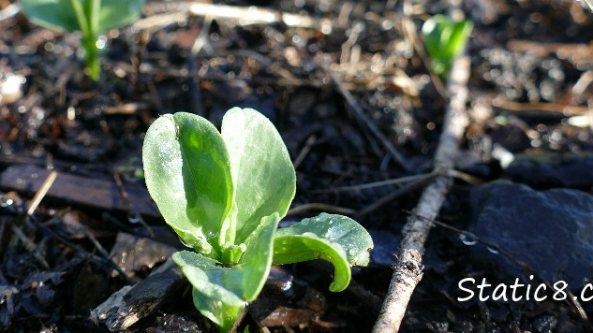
Q1. How long would a straight line from the seedling pair of leaves near (238, 209) to the gray rock near (540, 233) be, in centimetres? Format: JSON
A1. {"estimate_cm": 8.5}

